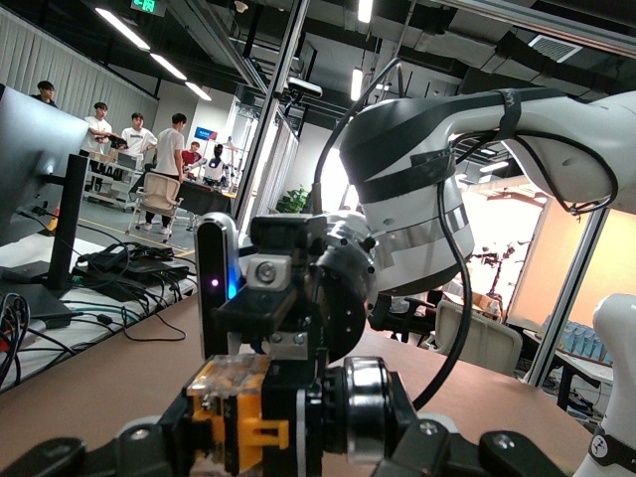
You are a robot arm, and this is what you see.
**How far from the camera would you say the spot at (156,327) is?**
About 93.0 cm

**how far away is the spot at (418,126) from the camera in this shot**
About 30.8 cm

**Say the depth of the spot at (442,390).**
About 107.9 cm

**So how far away from us is the spot at (331,218) in this picture?**
About 32.9 cm

**I need to know: is the spot at (152,429) over 16 cm from the camera? Reply YES or NO.**
NO

**Of the spot at (122,422) and the spot at (265,301), which lies nearer to the camera?**
The spot at (265,301)

